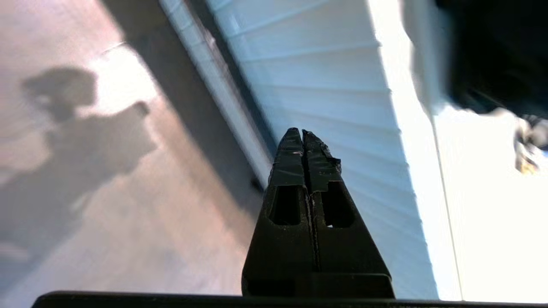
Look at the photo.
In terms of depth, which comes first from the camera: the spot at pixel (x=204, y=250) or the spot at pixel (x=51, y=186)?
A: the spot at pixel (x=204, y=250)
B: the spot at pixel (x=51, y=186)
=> B: the spot at pixel (x=51, y=186)
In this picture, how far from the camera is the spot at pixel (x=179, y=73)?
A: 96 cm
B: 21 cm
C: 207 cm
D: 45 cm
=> D: 45 cm
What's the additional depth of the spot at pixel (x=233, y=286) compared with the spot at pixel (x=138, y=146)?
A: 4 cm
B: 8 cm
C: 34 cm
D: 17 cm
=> D: 17 cm
